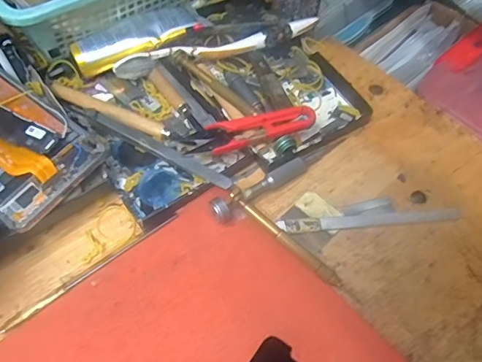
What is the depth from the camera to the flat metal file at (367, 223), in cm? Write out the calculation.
Edges: (279, 227), (458, 212)
Real size across the view ≈ 12.9 cm
Size in the image = sqrt((458 - 279)^2 + (227 - 212)^2) = 180 px
Focal length ≈ 440 px
Distance from the camera = focal length * real size / size in the image = 440 * 12.9 / 180 = 31.5 cm
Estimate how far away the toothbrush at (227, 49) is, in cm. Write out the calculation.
Edges: (113, 67), (317, 17)
Real size across the view ≈ 17.7 cm
Size in the image = sqrt((317 - 113)^2 + (67 - 17)^2) = 210 px
Distance from the camera = focal length * real size / size in the image = 440 * 17.7 / 210 = 37.1 cm
